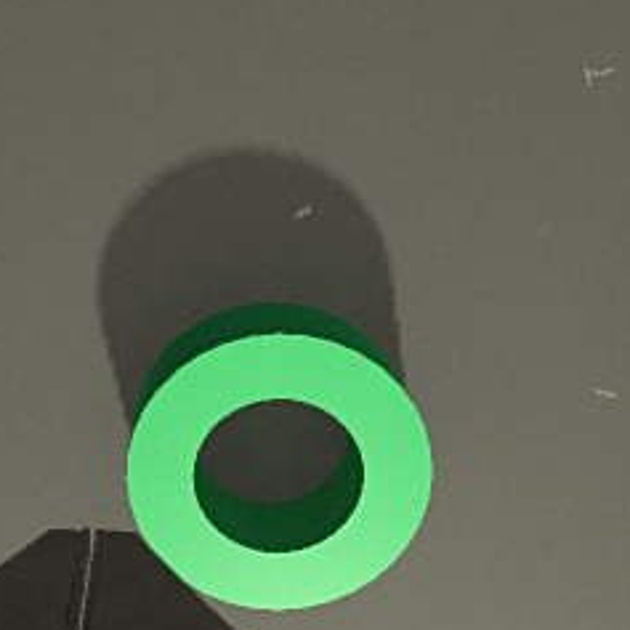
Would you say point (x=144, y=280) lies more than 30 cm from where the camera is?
Nope.
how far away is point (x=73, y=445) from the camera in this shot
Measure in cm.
19.4 cm.
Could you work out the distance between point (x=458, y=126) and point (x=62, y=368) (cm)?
9.1 cm.
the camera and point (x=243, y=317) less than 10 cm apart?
Nope.
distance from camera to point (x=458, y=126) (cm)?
18.4 cm.
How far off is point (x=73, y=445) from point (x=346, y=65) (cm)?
9.4 cm.
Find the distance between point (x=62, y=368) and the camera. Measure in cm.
18.9 cm.
